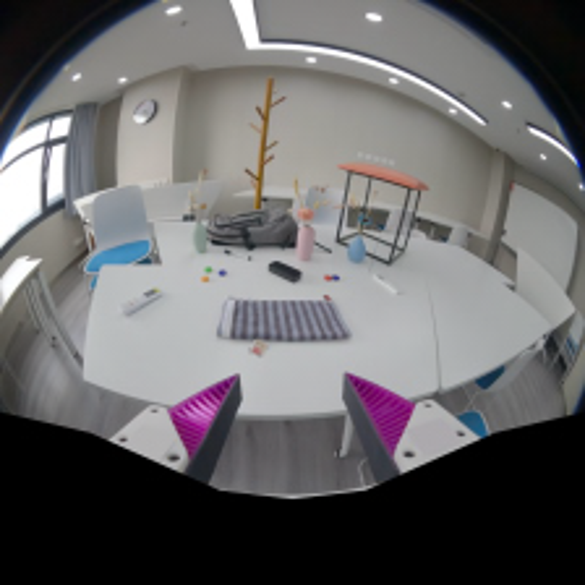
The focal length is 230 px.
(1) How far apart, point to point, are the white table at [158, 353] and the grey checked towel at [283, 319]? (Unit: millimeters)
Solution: 361
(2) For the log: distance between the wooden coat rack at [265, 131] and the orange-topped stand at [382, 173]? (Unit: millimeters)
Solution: 888
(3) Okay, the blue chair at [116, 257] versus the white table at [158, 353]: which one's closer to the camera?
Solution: white table
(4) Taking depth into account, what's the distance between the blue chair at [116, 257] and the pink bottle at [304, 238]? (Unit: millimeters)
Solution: 1057
